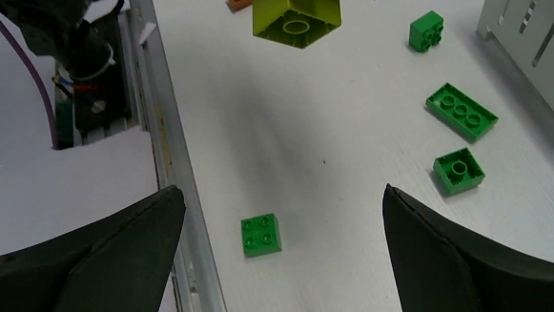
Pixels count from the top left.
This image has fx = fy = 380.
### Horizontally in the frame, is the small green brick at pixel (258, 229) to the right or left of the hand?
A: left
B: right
A: left

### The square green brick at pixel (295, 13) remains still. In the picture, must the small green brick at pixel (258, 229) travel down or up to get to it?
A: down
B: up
B: up

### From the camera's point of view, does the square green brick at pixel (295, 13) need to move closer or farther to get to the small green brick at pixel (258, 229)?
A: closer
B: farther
B: farther

